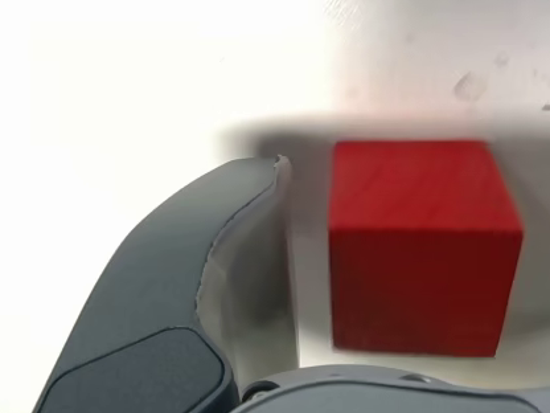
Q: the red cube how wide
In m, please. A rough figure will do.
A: ~0.04 m.
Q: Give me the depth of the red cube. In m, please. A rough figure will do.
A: ~0.11 m.
